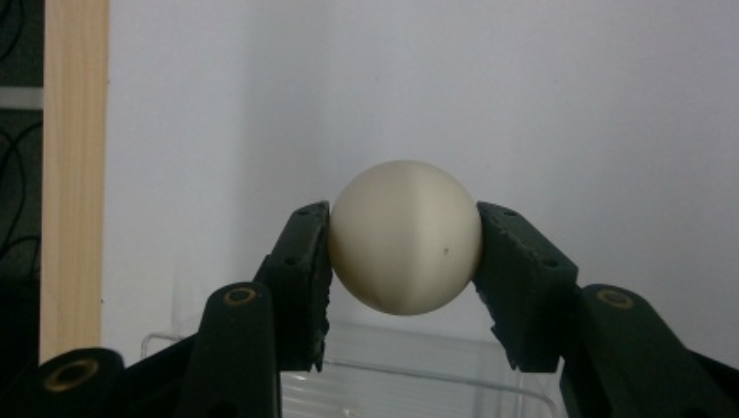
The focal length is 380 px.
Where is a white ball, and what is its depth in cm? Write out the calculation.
Position in the image: (403, 223)
Opposite edges: (328, 237), (480, 237)
Span in pixels = 480 − 328 = 152 px
True span ≈ 3.3 cm
Distance from the camera = focal length × true span ÷ span in pixels = 380 × 3.3 ÷ 152 = 8.2 cm
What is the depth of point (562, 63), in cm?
26.0
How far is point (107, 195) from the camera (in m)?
0.345
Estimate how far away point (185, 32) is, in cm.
31.7
